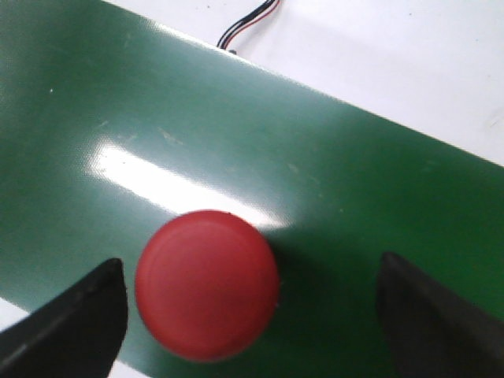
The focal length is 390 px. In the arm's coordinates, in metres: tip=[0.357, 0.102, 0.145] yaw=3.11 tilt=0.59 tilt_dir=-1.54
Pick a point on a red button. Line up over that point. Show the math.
Red button: at (207, 283)
Spot straight below the gripper: (259, 286)
Error right in the image ≈ -0.014 m
Error up in the image ≈ 0.002 m
Image right, in the arm's axes = (cos(yaw), sin(yaw)) = (cos(3.11), sin(3.11)) = (-1.000, 0.032)
Image up, in the arm's axes = (-sin(yaw), cos(yaw)) = (-0.032, -1.000)
Move = error right × image right + error up × image up = -0.014 × (-1.000, 0.032) + 0.002 × (-0.032, -1.000) = (0.014, -0.002) m
New position = tip + move = (0.357, 0.102) + (0.014, -0.002) = (0.371, 0.100) m
Length of the move = √(0.014² + (-0.002)²) = 0.014 m
Already lined up (within 0.02 m)? 0.014 < 0.02, so yes
